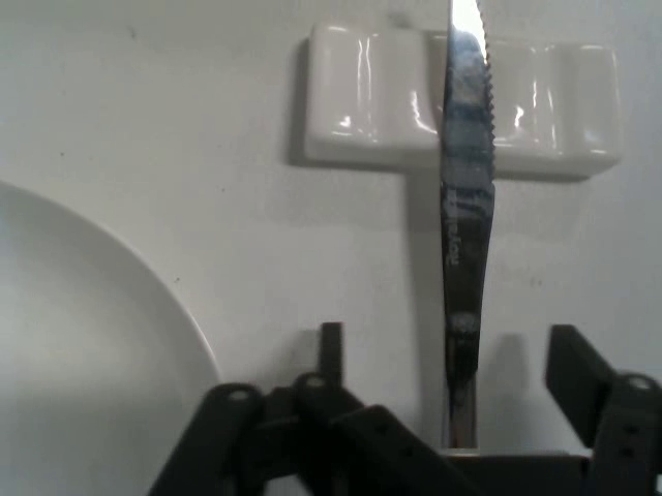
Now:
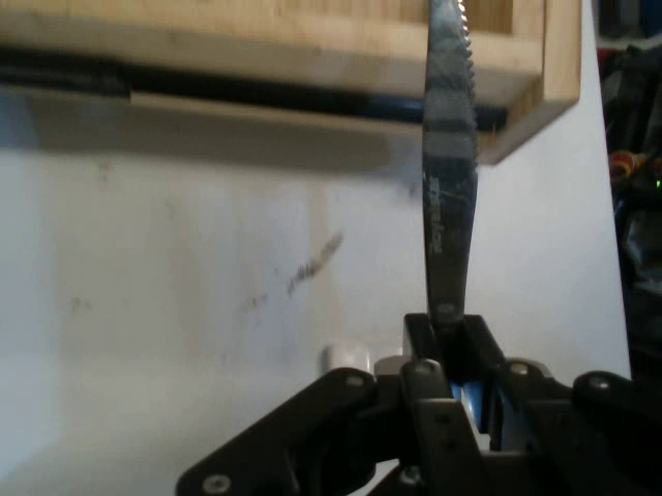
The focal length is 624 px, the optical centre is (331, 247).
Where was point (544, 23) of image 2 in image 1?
out of view
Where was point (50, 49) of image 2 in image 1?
out of view
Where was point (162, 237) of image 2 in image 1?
out of view
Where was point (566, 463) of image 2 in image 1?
on the gripper
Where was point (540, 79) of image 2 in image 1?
out of view
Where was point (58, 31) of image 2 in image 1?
out of view
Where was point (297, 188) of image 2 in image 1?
out of view
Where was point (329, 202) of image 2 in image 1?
out of view
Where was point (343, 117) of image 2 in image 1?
out of view
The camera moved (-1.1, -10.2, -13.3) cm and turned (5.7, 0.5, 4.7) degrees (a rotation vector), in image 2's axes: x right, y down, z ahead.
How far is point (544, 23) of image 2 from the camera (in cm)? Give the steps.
Match in image 1: out of view, so can't triangulate
Depth by eye ≈ 27.8 cm
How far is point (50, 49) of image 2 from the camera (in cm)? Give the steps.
Match in image 1: out of view, so can't triangulate
Depth by eye ≈ 28.4 cm
